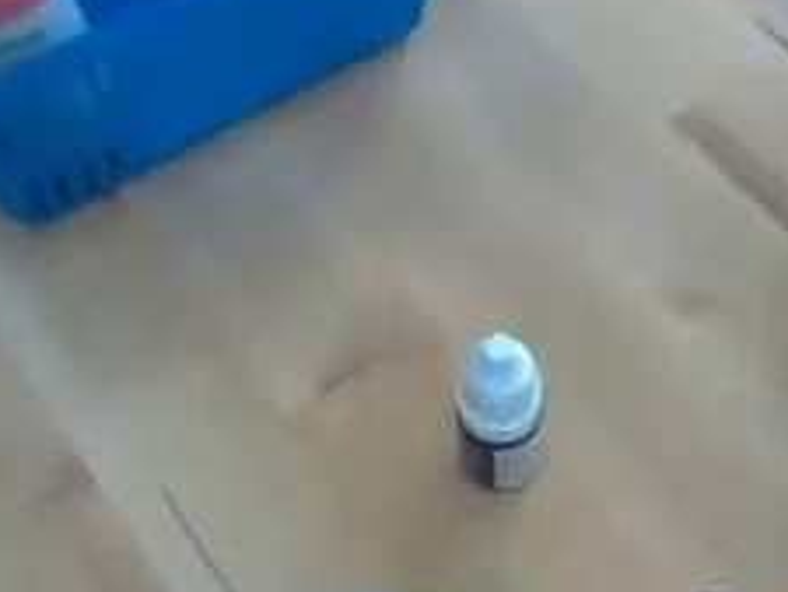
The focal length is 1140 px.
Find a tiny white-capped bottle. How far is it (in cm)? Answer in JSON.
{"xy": [502, 380], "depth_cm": 22.8}
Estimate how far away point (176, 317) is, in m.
0.29
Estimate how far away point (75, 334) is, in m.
0.28
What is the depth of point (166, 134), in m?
0.30
